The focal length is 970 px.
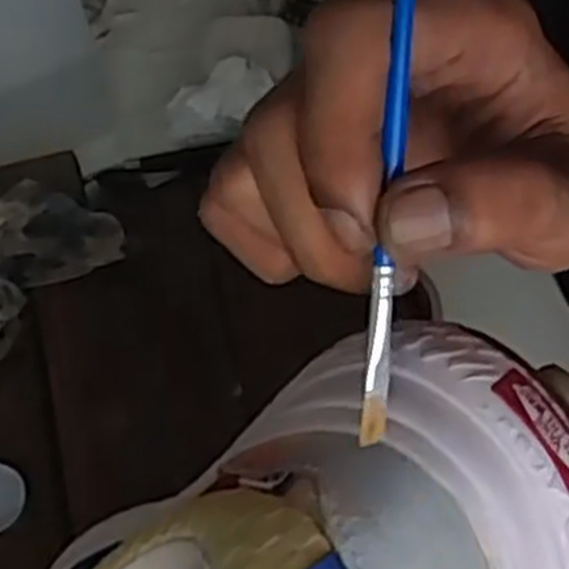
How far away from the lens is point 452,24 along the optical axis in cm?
20.4

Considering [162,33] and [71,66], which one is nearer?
[71,66]

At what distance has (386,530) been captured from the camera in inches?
8.08

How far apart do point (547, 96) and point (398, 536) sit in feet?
0.354

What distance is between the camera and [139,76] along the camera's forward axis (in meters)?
0.604

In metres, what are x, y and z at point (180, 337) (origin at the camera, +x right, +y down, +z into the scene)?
(-0.052, 0.025, 0.497)

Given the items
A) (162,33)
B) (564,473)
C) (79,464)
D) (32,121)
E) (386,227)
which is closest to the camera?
(386,227)

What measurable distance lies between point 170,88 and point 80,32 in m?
0.109

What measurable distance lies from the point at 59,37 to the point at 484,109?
324 mm

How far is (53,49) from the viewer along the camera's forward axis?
19.66 inches

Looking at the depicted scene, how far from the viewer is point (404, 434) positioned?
0.747ft

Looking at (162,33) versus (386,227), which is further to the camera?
(162,33)

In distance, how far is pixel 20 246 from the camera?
19.46 inches

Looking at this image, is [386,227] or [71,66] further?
[71,66]

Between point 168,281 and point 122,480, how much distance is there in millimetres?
99

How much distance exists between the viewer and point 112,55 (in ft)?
1.991

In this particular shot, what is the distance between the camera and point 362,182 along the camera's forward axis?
0.195 metres

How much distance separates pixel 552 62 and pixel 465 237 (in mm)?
61

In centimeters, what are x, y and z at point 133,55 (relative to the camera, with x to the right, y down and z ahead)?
(-9.5, -14.4, 60.7)

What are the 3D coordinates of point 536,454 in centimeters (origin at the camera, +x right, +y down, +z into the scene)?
(5.8, 3.9, 22.5)

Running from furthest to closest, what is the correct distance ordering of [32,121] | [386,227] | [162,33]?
[162,33], [32,121], [386,227]

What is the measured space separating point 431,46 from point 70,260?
33.2 cm

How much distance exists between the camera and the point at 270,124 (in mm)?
206
